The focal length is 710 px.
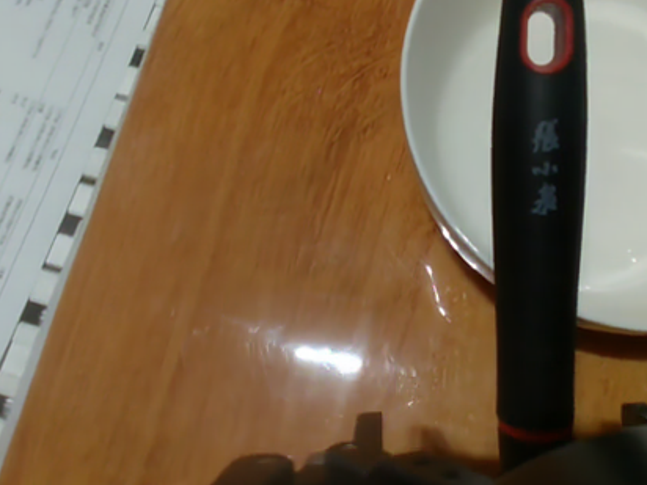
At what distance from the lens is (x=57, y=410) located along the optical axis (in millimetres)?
339

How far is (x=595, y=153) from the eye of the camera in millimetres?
322

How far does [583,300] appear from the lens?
296 millimetres

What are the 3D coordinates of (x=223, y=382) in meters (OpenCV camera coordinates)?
(-0.046, 0.065, 0.331)

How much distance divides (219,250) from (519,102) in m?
0.20

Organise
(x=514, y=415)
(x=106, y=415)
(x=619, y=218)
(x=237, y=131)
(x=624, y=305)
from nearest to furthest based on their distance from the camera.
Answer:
(x=514, y=415) → (x=624, y=305) → (x=619, y=218) → (x=106, y=415) → (x=237, y=131)

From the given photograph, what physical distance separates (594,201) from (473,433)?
119mm

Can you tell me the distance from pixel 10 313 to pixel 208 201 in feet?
0.35

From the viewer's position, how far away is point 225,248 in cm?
34.6

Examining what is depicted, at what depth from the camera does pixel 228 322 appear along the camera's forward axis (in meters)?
0.34

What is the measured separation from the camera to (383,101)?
35.2 centimetres

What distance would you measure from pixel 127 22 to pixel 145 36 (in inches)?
0.47

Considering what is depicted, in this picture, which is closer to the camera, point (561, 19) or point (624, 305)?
point (561, 19)

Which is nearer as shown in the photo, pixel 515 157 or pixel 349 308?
pixel 515 157

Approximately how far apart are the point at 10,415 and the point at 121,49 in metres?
0.19

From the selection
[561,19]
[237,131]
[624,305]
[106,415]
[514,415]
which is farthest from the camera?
[237,131]

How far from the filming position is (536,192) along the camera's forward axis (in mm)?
185

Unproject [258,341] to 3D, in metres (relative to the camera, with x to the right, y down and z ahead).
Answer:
(-0.030, 0.046, 0.333)

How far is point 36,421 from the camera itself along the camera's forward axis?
0.34 m

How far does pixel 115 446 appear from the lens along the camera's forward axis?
13.05 inches

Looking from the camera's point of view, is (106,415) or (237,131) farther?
(237,131)

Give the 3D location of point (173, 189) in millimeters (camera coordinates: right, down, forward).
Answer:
(-73, -26, 356)

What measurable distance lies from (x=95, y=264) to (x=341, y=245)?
11.9 cm
